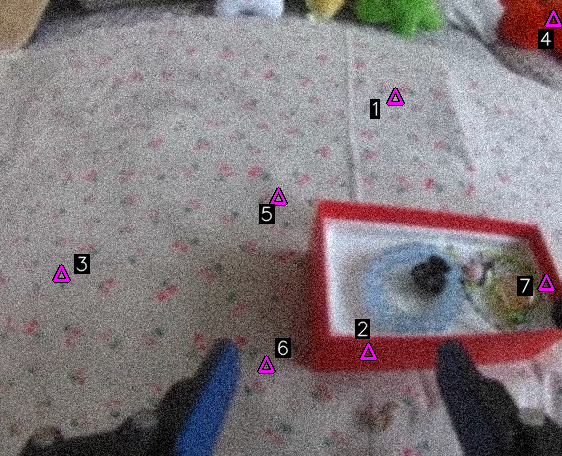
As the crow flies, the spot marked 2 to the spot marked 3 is 0.223 m.
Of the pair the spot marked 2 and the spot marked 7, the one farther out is the spot marked 7.
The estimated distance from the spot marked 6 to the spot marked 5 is 0.136 m.
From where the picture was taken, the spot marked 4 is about 0.549 m away.
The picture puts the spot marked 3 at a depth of 0.241 m.
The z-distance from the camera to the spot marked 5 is 0.294 m.
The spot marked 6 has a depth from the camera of 0.210 m.
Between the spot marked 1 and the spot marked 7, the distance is 0.264 m.
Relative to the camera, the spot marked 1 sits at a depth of 0.386 m.
